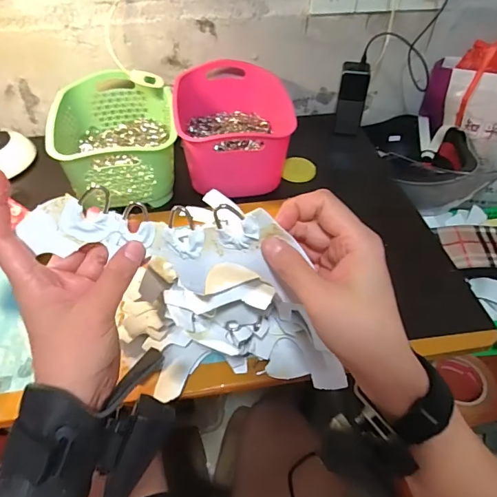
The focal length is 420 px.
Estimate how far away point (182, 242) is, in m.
0.284
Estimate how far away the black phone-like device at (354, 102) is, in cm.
86.1
